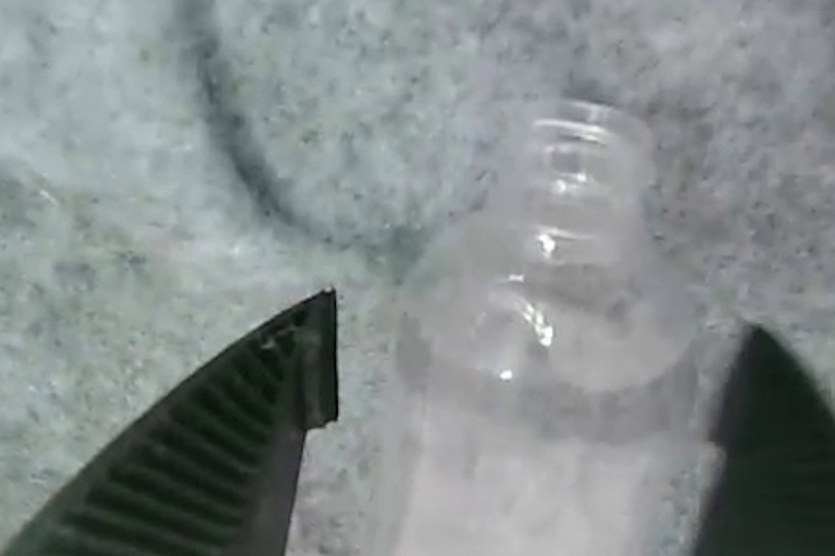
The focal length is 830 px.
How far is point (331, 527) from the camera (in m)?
0.160
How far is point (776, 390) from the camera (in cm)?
10.9
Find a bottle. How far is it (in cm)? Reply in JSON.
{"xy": [544, 385], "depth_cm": 13.7}
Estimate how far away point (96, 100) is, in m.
0.126
